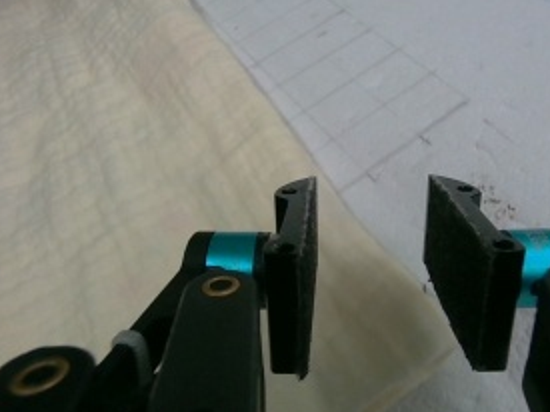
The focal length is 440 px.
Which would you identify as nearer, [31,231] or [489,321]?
[489,321]

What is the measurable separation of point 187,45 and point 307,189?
0.137 meters

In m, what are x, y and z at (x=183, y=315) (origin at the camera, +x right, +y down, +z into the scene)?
(-0.013, 0.015, 0.063)

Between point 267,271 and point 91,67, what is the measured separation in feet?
0.627

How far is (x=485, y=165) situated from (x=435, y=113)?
0.028 meters

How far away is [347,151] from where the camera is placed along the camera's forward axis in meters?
0.153

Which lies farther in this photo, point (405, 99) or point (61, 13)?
point (61, 13)

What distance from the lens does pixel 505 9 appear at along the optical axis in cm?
16.8

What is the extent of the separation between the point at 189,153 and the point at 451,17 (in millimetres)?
122

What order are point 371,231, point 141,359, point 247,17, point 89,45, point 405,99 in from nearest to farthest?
point 141,359 → point 371,231 → point 405,99 → point 247,17 → point 89,45

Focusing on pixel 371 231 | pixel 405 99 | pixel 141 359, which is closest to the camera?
pixel 141 359

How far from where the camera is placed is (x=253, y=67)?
0.190m

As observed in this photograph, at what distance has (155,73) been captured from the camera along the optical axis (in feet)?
0.664

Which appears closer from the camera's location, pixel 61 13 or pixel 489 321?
pixel 489 321

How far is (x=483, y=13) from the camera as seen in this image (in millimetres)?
170

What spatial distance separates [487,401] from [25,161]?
0.643ft

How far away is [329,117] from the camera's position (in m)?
0.163

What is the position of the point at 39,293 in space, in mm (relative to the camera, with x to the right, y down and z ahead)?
(-79, 29, 158)

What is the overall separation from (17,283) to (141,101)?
86 millimetres

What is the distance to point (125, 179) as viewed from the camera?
176mm

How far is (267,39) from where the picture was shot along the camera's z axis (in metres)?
0.198

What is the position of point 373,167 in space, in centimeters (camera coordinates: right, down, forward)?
(3.4, -1.3, 14.6)

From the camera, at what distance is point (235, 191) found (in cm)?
15.7
